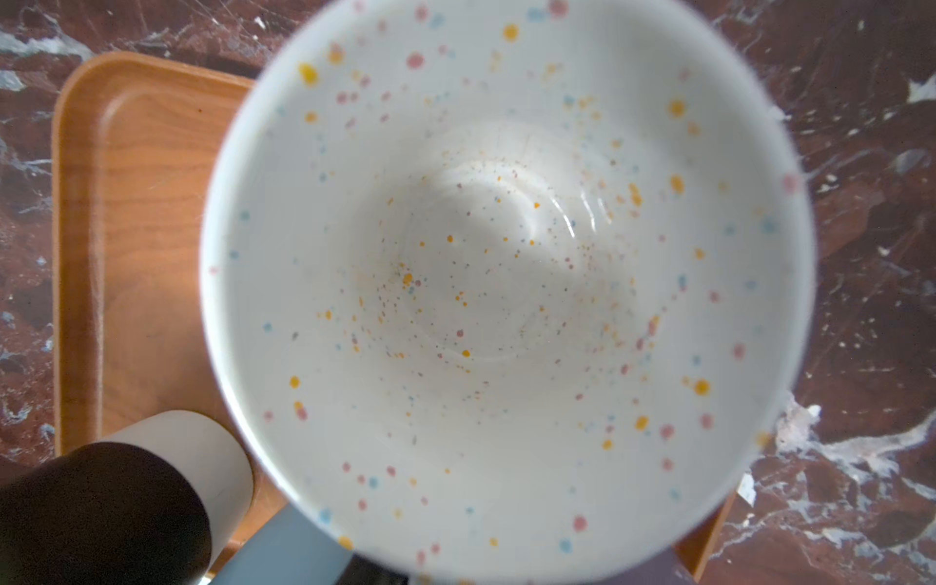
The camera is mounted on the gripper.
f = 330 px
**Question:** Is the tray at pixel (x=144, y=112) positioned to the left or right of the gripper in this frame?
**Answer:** Left.

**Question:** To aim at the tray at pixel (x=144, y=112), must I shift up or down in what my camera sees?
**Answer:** Up.

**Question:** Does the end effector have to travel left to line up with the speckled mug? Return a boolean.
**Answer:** False

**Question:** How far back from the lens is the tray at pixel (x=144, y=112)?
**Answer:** 14.4 centimetres.

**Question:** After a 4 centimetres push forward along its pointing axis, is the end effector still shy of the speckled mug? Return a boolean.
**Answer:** True

